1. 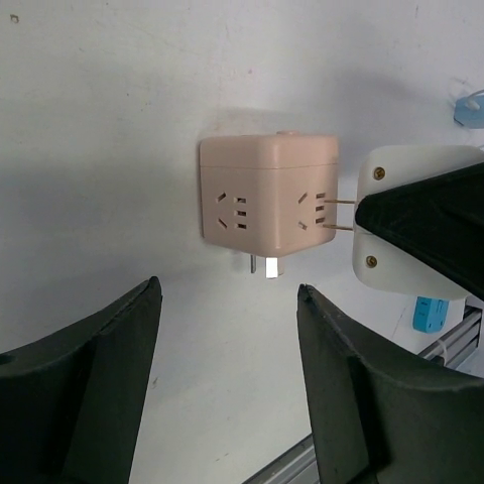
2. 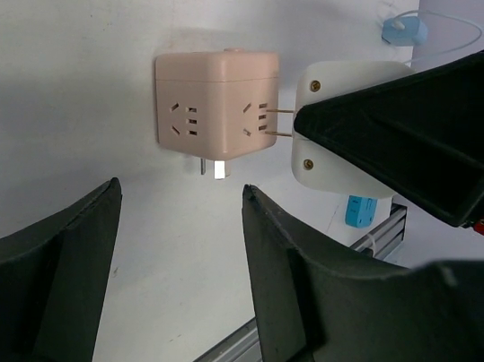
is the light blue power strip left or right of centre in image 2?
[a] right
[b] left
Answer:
a
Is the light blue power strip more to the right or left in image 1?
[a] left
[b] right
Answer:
b
